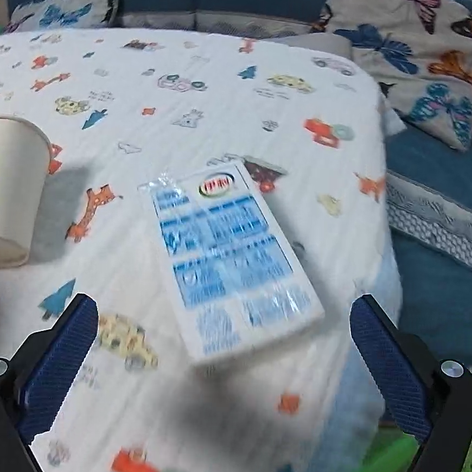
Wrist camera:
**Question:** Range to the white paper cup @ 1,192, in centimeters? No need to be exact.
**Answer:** 17 centimeters

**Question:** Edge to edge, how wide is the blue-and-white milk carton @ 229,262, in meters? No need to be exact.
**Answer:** 0.06 meters

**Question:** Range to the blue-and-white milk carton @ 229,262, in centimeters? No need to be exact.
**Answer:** 16 centimeters

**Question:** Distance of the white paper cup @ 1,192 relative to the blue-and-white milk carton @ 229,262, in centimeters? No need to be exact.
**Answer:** 14 centimeters

